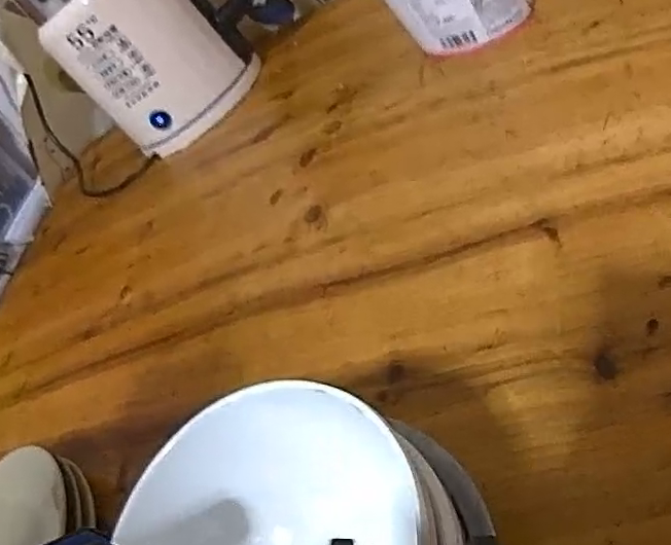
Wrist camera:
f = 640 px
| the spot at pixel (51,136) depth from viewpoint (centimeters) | 68.2 |
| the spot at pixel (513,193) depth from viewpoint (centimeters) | 29.4 |
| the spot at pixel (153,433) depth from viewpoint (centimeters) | 33.3 |
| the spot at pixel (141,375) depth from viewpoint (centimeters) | 37.5 |
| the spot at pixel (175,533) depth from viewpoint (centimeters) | 18.0 |
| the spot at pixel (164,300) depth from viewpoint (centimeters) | 41.2 |
